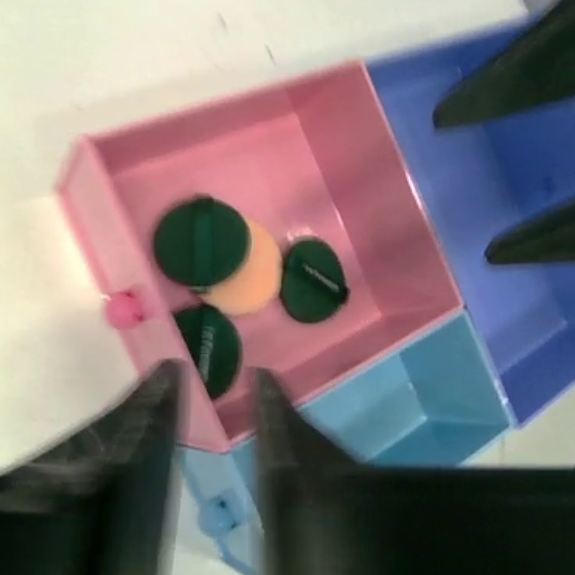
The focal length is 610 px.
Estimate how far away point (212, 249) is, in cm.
32.7
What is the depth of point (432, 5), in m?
0.471
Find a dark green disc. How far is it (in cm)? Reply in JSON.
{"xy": [201, 238], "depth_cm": 32.3}
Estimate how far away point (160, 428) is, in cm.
12.6
